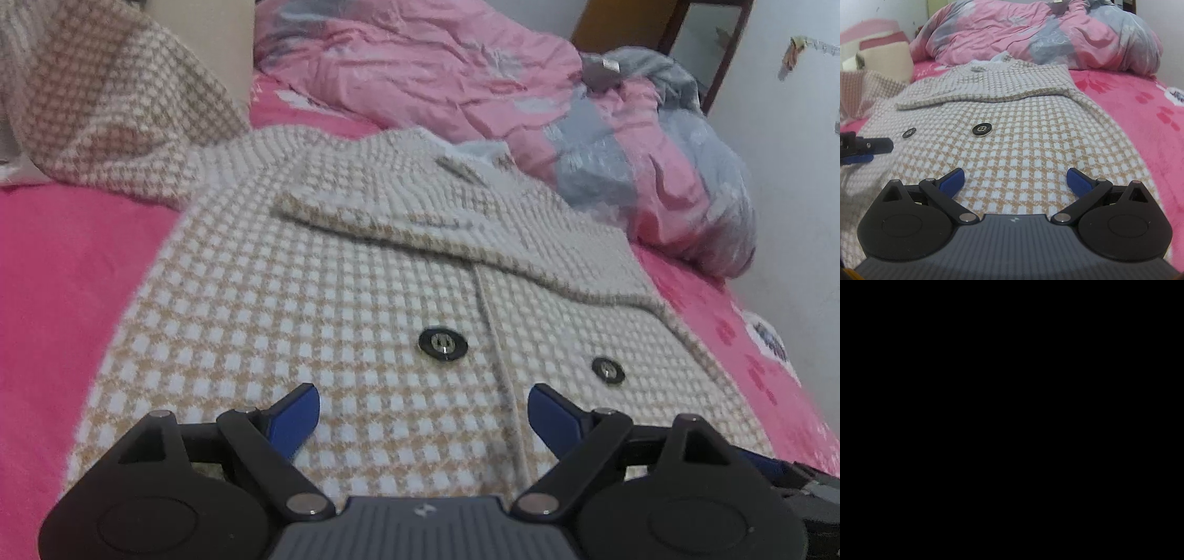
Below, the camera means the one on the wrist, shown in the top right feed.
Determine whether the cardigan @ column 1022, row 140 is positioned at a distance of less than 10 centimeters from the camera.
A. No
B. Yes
A
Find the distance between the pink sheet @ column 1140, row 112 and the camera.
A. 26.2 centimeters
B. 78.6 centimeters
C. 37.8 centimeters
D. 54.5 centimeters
A
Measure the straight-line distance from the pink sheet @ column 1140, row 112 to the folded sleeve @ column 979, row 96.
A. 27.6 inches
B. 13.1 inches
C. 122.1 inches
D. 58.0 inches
B
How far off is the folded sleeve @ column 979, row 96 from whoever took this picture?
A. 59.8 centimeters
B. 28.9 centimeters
B
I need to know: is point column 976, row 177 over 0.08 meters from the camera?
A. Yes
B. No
A
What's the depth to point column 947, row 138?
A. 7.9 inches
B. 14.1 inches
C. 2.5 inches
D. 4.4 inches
A
